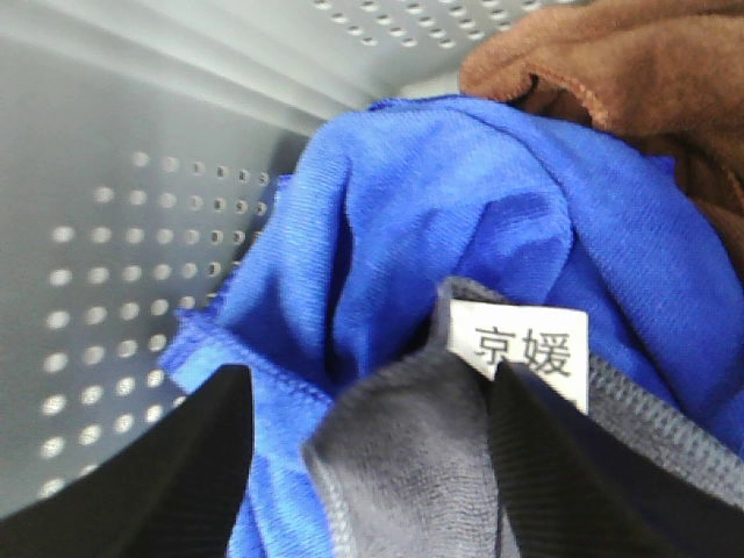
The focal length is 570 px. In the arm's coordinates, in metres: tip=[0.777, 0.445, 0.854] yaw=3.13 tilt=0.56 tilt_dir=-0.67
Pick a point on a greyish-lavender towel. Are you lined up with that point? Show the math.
Greyish-lavender towel: pixel (401, 459)
Going straight down, the gripper lands at: (392, 390)
Gap right in the picture ≈ 0.000 m
Gap up in the picture ≈ -0.018 m
Picture right, in the arm's axes = (cos(yaw), sin(yaw)) = (cos(3.13), sin(3.13)) = (-1.000, 0.012)
Picture up, in the arm's axes = (-sin(yaw), cos(yaw)) = (-0.012, -1.000)
Move = gap right · picture right + gap up · picture up = 0.000 · (-1.000, 0.012) + (-0.018) · (-0.012, -1.000) = (0.000, 0.018) m
New position = tip + move = (0.777, 0.445) + (0.000, 0.018) = (0.777, 0.463) m
Length of the move = √(0.000² + 0.018²) = 0.018 m
Lined up (within 0.02 m)? 0.018 < 0.02, so yes
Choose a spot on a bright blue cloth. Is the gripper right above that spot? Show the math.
Bright blue cloth: pixel (466, 221)
Going straight down, the gripper lands at: (392, 390)
Gap right in the picture ≈ 0.008 m
Gap up in the picture ≈ 0.040 m
Picture right, in the arm's axes = (cos(yaw), sin(yaw)) = (cos(3.13), sin(3.13)) = (-1.000, 0.012)
Picture up, in the arm's axes = (-sin(yaw), cos(yaw)) = (-0.012, -1.000)
Move = gap right · picture right + gap up · picture up = 0.008 · (-1.000, 0.012) + 0.040 · (-0.012, -1.000) = (-0.008, -0.040) m
New position = tip + move = (0.777, 0.445) + (-0.008, -0.040) = (0.769, 0.405) m
Length of the move = √((-0.008)² + (-0.040)²) = 0.041 m
Lined up (within 0.02 m)? 0.041 ≥ 0.02, so no
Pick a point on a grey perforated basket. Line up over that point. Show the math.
Grey perforated basket: pixel (105, 176)
Going straight down, the gripper lands at: (392, 390)
Gap right in the picture ≈ -0.073 m
Gap up in the picture ≈ 0.049 m
Picture right, in the arm's axes = (cos(yaw), sin(yaw)) = (cos(3.13), sin(3.13)) = (-1.000, 0.012)
Picture up, in the arm's axes = (-sin(yaw), cos(yaw)) = (-0.012, -1.000)
Move = gap right · picture right + gap up · picture up = -0.073 · (-1.000, 0.012) + 0.049 · (-0.012, -1.000) = (0.072, -0.050) m
New position = tip + move = (0.777, 0.445) + (0.072, -0.050) = (0.849, 0.395) m
Length of the move = √(0.072² + (-0.050)²) = 0.088 m
Lined up before moving (within 0.02 m)? 0.088 ≥ 0.02, so no
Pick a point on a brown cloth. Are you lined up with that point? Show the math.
Brown cloth: pixel (628, 69)
Going straight down, the gripper lands at: (392, 390)
Gap right in the picture ≈ 0.045 m
Gap up in the picture ≈ 0.085 m
Picture right, in the arm's axes = (cos(yaw), sin(yaw)) = (cos(3.13), sin(3.13)) = (-1.000, 0.012)
Picture up, in the arm's axes = (-sin(yaw), cos(yaw)) = (-0.012, -1.000)
Move = gap right · picture right + gap up · picture up = 0.045 · (-1.000, 0.012) + 0.085 · (-0.012, -1.000) = (-0.046, -0.084) m
New position = tip + move = (0.777, 0.445) + (-0.046, -0.084) = (0.731, 0.361) m
Length of the move = √((-0.046)² + (-0.084)²) = 0.096 m
Lined up (within 0.02 m)? 0.096 ≥ 0.02, so no
